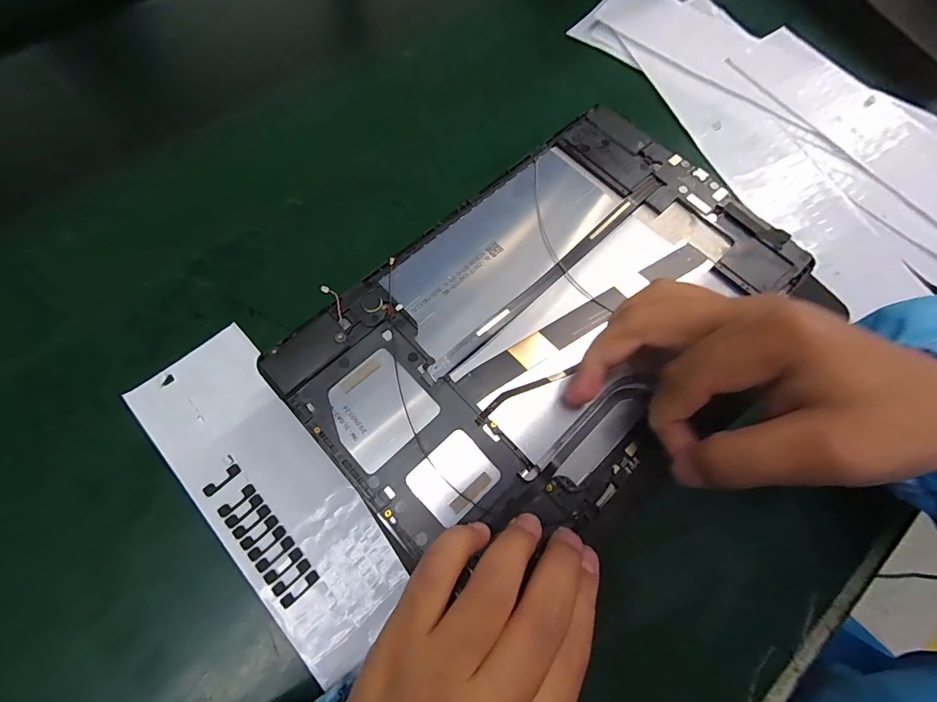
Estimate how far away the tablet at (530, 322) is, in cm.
20.0
